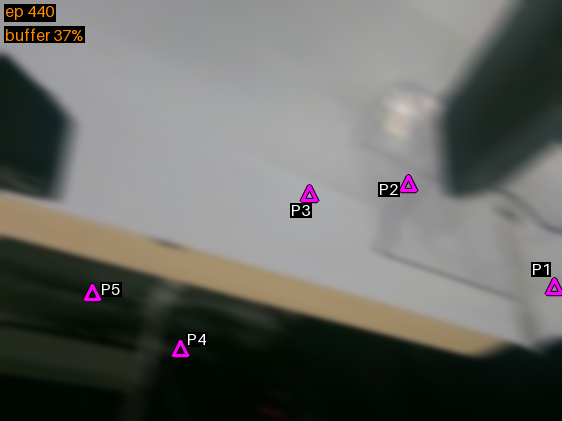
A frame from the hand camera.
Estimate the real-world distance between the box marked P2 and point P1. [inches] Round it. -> 14in or so.
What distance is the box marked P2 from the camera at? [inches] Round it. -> 8in or so.
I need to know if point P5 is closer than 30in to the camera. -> no
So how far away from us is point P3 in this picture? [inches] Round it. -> Point P3 sits about 13in away.
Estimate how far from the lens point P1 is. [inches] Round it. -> I'd estimate 17in.
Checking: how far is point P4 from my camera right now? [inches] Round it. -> 76in from the camera.
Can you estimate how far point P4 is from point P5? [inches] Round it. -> 22in or so.
